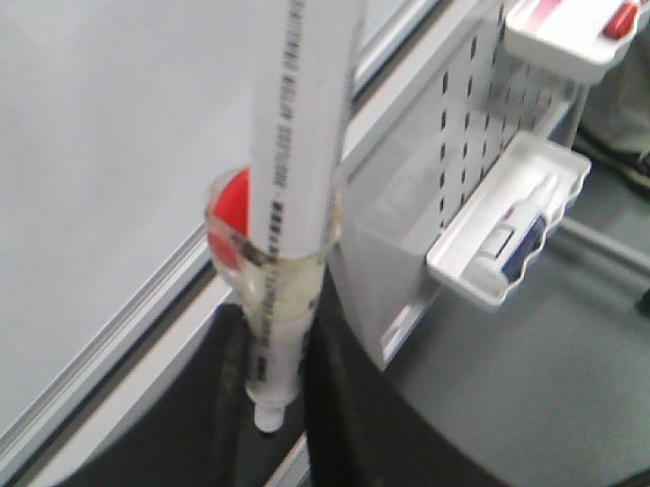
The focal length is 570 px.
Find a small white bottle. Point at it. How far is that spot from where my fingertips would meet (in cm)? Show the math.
Where the fingertips would meet: at (278, 348), depth ≈ 11.6 cm
Small white bottle: at (494, 267), depth ≈ 56.3 cm
Forward = object depth − fingertip depth = 56.3 − 11.6 = 44.7 cm
Right of the fingertips ≈ 21.0 cm
Down from the fingertips ≈ 4.7 cm
Distance = √(forward² + right² + down²) = √(44.7² + 21.0² + 4.7²) = 49.6 cm
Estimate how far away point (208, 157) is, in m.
0.25
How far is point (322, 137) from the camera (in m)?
0.08
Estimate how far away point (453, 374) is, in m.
1.00
